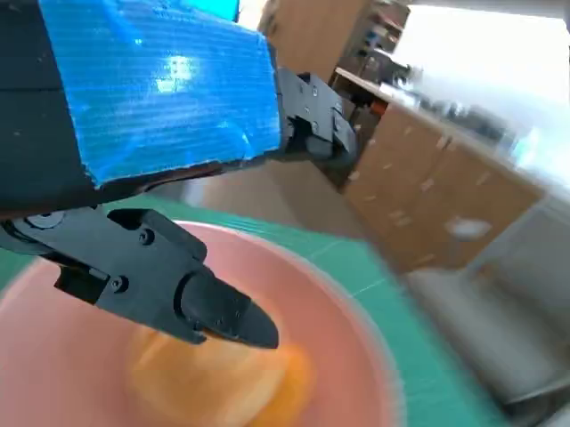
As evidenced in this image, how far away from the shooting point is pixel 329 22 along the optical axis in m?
2.85

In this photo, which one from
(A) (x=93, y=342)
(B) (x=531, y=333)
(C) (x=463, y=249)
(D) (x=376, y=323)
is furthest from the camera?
(C) (x=463, y=249)

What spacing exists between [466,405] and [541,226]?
1.13m

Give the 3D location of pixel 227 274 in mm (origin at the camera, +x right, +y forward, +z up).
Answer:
(-43, 269, -45)

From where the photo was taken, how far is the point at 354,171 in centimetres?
247.5

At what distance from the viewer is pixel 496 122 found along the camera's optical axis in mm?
1907

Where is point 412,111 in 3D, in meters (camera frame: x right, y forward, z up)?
(0.777, 2.096, 0.628)

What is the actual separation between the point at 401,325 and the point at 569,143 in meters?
1.71

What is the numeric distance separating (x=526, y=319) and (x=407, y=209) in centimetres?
85.7

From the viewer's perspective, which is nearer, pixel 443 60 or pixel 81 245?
pixel 81 245

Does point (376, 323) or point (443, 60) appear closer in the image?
point (376, 323)

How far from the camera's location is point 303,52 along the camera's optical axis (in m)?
3.01

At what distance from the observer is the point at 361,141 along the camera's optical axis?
257.3 centimetres

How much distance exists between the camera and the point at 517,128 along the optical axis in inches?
70.98

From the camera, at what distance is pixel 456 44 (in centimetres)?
226.8

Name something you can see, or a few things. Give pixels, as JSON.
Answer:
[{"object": "bowl", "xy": [347, 311]}, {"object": "blurred bread", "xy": [223, 378]}]

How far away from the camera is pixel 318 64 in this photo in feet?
9.72

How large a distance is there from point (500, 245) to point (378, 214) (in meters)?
0.86
